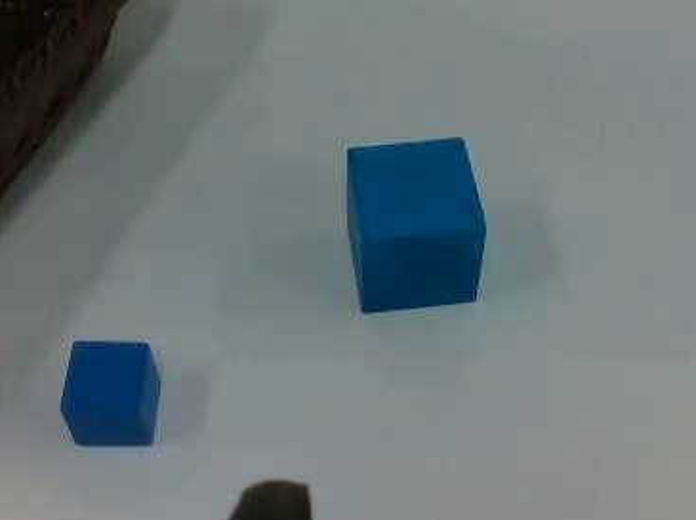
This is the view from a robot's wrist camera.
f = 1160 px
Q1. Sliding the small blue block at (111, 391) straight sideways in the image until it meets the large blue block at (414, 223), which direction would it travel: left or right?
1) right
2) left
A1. 1

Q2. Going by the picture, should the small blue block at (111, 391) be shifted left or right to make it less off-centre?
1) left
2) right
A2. 2

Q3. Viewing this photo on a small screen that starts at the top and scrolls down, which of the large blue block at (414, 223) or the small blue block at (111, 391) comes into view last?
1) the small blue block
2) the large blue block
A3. 1

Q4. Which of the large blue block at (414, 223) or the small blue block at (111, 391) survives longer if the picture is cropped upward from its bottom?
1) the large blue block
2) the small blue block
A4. 1

